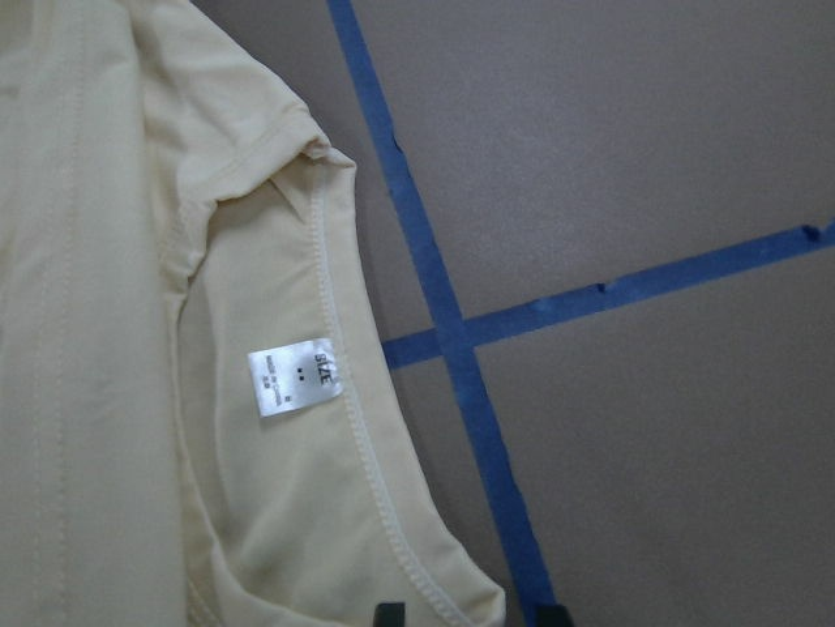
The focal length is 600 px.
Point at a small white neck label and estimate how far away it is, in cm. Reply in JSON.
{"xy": [296, 375], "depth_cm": 19.0}
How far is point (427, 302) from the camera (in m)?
0.200
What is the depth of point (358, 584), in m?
0.167
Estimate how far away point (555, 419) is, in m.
0.181
